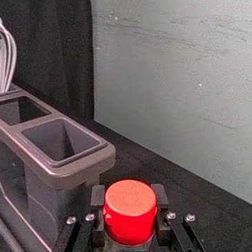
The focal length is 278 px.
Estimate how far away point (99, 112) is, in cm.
107.7
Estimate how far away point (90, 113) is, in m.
1.082
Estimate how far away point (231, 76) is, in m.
0.663
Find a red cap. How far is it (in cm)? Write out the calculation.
Location: (130, 210)
Edge pixels: (104, 212), (157, 212)
Size in the image = 157 - 104 = 53 px
True size ~ 2.7 cm
Depth = focal length * true size / size in the image = 278 * 2.7 / 53 = 14.2 cm
